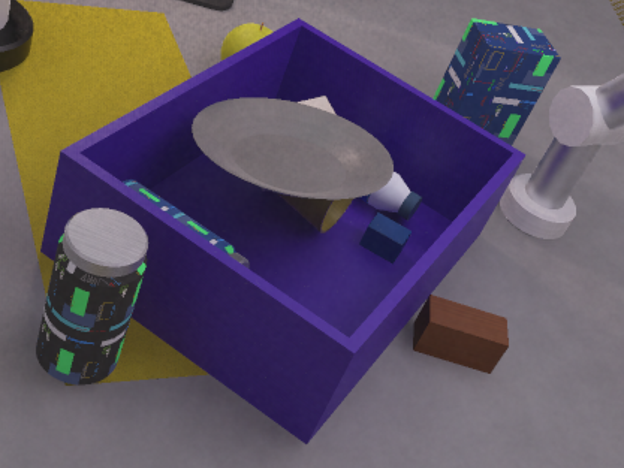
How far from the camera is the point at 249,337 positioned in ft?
2.68

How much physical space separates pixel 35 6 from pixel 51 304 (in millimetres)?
562

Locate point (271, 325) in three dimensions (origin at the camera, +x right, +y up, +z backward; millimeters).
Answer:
(-32, -73, -797)

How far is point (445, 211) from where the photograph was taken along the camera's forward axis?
113.7 centimetres

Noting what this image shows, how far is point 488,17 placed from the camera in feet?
5.20

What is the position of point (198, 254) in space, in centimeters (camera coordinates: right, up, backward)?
(-9.2, -1.7, -80.3)

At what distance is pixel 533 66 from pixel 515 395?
40.9cm

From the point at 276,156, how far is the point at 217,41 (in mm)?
360

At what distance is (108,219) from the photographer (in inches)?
29.70

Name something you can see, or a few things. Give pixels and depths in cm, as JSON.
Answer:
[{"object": "plate", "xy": [292, 148], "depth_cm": 99.0}, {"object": "block", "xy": [460, 334], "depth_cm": 94.6}]

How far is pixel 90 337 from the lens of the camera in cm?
76.6

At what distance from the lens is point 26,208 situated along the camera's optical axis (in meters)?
0.94

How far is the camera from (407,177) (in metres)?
1.14

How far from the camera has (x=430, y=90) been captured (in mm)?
1352
